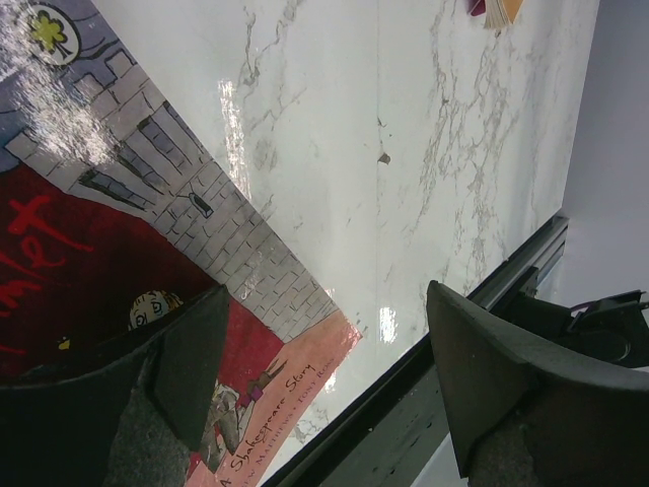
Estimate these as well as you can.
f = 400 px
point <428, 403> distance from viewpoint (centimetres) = 35.9
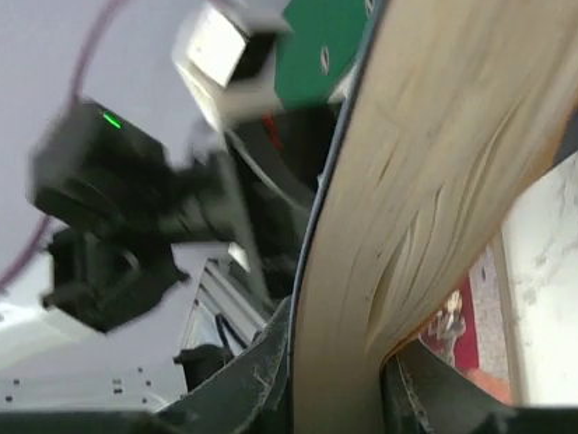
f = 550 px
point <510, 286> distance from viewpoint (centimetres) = 44.2
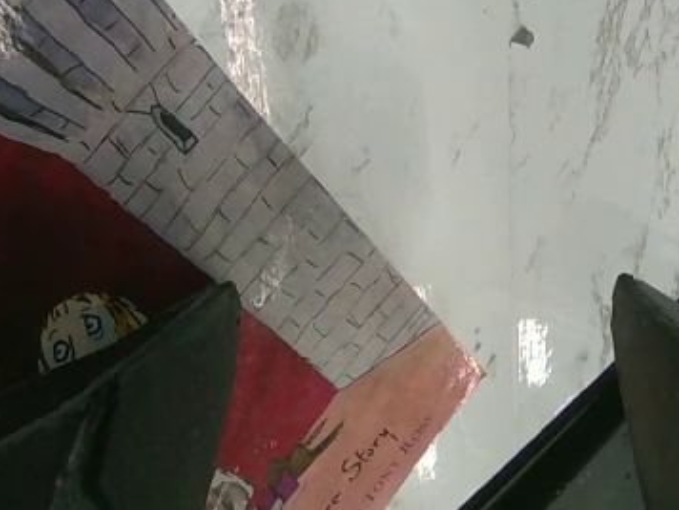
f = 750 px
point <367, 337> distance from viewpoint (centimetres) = 18.4
